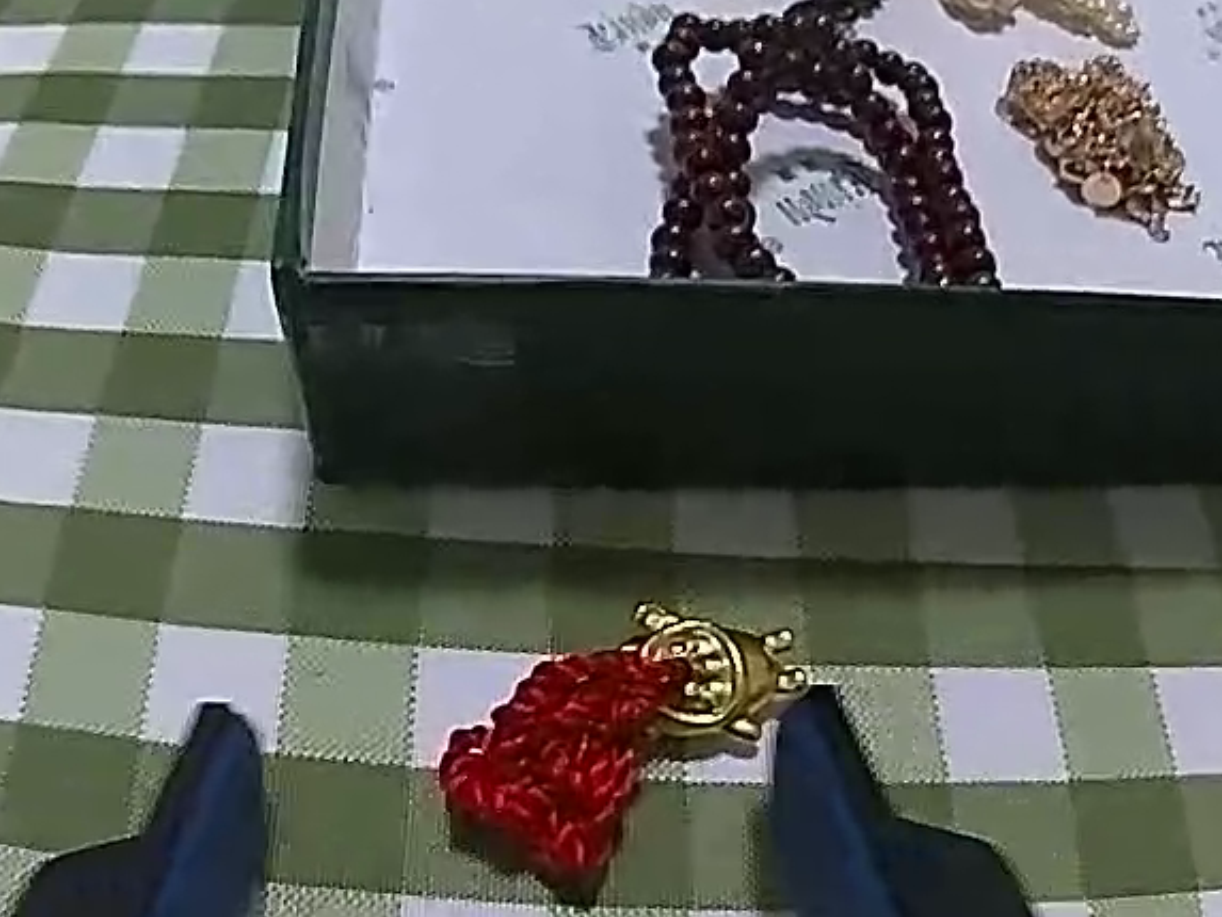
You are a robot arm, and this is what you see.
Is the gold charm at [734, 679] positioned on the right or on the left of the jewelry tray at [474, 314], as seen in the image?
right

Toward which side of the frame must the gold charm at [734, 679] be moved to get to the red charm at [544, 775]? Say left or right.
left

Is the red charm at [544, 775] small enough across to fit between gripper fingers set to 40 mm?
yes

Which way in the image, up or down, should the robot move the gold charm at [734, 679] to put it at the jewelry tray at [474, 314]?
up

